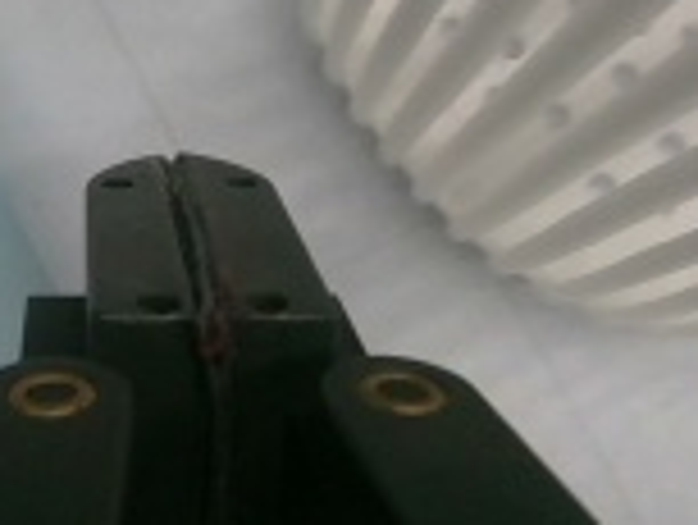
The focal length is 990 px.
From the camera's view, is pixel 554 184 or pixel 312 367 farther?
pixel 554 184

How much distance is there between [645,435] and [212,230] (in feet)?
0.247

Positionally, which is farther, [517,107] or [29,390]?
[517,107]

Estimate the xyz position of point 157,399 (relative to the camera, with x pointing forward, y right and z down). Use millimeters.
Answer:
(81, -16, 11)

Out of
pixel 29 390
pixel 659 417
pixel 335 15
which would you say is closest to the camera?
pixel 29 390

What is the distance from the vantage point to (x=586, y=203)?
0.106 metres

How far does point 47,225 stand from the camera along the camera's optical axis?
0.129 m

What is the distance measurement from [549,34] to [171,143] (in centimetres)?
6.3

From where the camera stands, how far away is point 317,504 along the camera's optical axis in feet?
0.260

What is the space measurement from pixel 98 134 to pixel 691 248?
74mm

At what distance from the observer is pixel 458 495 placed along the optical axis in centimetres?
6.8

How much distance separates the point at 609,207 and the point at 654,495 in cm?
5.4

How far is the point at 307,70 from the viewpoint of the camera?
5.62 inches

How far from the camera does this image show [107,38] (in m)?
0.137

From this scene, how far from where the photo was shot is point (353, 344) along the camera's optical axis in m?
0.093

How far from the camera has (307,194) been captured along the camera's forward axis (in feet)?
0.456

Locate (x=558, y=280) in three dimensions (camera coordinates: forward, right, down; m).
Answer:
(0.131, 0.025, 0.002)

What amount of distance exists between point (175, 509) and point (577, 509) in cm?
3.3

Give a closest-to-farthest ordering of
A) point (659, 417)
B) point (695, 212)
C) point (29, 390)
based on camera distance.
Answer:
point (29, 390) → point (695, 212) → point (659, 417)

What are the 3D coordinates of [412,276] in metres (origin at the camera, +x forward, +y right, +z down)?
(0.140, 0.008, 0.002)

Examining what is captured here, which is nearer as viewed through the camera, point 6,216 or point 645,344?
point 6,216

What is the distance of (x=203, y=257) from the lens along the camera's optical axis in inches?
3.67

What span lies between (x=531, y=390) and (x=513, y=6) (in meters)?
0.065
